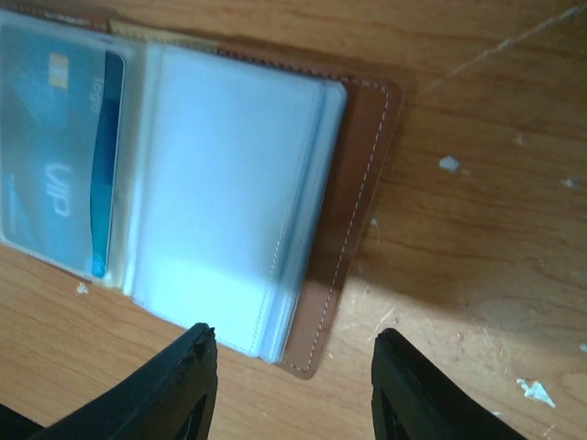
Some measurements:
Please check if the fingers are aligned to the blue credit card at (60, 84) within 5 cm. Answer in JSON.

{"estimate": false}

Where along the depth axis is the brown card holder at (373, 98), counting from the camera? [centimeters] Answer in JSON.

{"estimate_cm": 10.4}

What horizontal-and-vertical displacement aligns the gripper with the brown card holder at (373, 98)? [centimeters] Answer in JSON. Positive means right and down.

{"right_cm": 2.1, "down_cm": -5.6}

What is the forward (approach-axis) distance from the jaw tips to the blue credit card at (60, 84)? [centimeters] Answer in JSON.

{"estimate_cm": 6.3}

